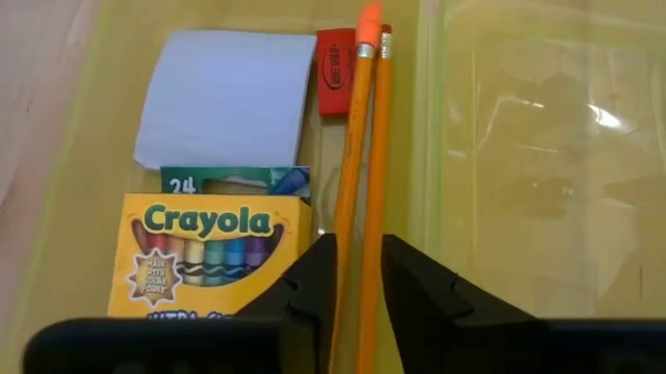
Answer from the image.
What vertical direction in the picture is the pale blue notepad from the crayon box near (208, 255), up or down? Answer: up
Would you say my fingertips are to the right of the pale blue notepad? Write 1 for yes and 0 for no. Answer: 1
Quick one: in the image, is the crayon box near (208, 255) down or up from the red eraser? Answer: down
